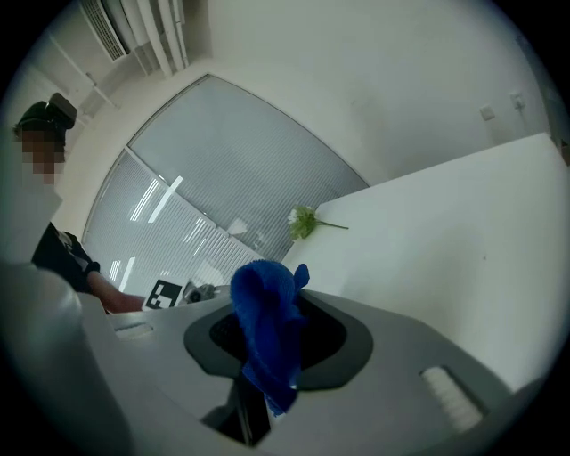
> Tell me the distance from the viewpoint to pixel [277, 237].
about 92.3 centimetres
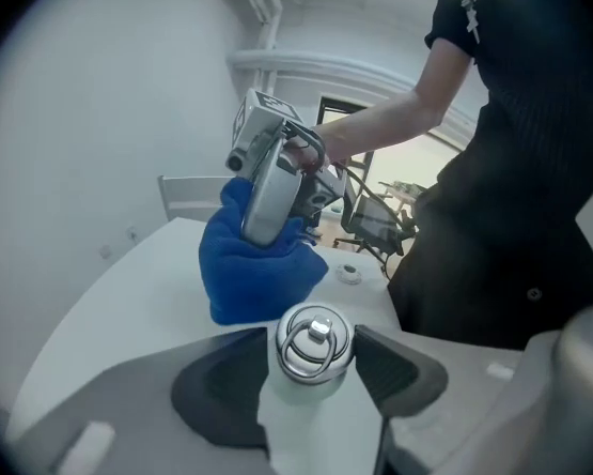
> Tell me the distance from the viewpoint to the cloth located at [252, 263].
about 9.2 centimetres
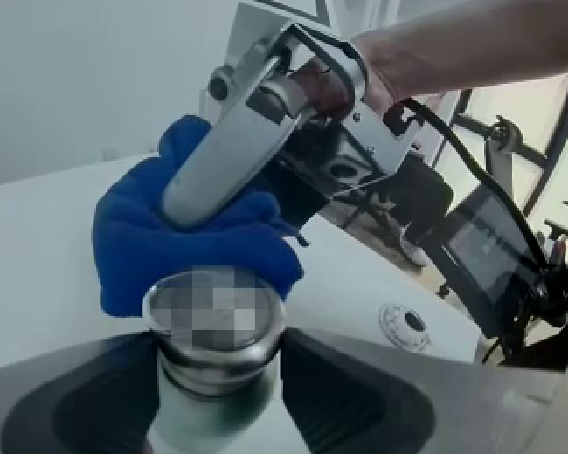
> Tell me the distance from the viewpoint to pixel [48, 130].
about 82.9 centimetres
